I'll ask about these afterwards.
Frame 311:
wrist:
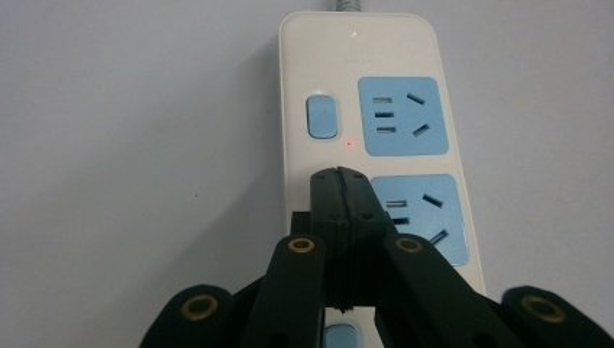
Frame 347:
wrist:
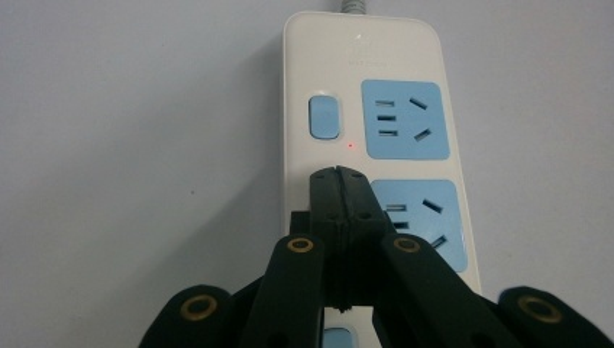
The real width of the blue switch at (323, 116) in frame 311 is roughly 0.012 m.
